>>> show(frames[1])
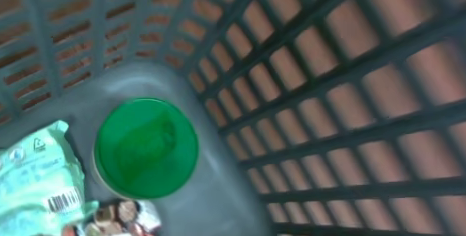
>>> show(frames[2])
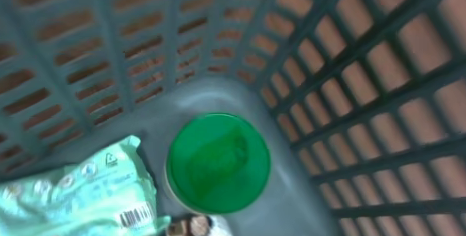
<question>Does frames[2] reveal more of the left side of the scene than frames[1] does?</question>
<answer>yes</answer>
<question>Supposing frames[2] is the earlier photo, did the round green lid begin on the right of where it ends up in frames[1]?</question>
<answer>yes</answer>
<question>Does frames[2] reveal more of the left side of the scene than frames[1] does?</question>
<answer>yes</answer>
